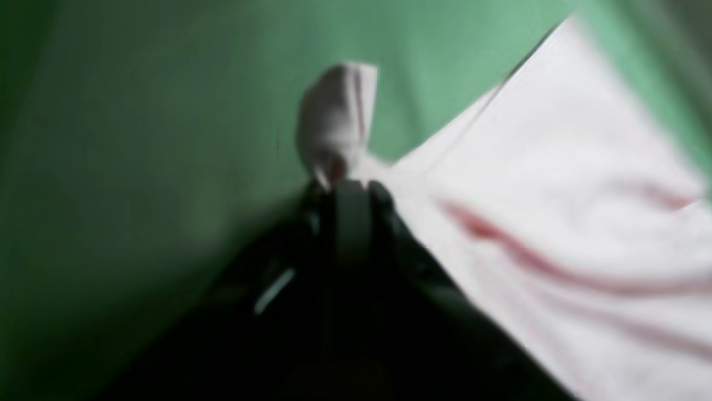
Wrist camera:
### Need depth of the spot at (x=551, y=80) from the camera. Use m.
roughly 0.404 m

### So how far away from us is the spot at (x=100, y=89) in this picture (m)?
roughly 0.208 m

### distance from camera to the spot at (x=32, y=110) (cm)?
roughly 18.9 cm

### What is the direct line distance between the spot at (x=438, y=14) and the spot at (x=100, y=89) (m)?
roughly 0.268 m

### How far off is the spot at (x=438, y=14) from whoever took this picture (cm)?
roughly 36.4 cm

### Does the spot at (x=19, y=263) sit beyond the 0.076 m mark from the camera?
yes

